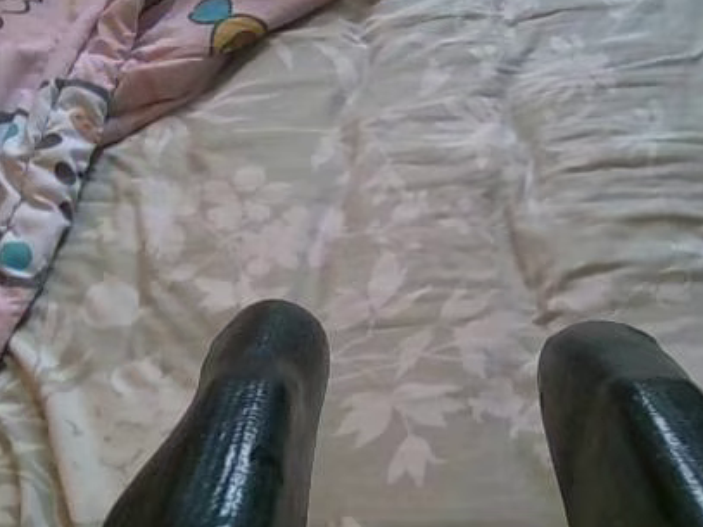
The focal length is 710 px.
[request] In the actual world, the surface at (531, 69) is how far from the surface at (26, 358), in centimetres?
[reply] approx. 45.7 cm
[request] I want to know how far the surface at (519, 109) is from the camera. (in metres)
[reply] approx. 0.565 m
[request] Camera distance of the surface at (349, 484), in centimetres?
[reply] approx. 38.6 cm
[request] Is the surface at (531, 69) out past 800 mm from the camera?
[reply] no
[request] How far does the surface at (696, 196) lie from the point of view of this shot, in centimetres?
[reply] approx. 46.9 cm
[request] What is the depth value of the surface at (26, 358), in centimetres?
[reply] approx. 48.7 cm
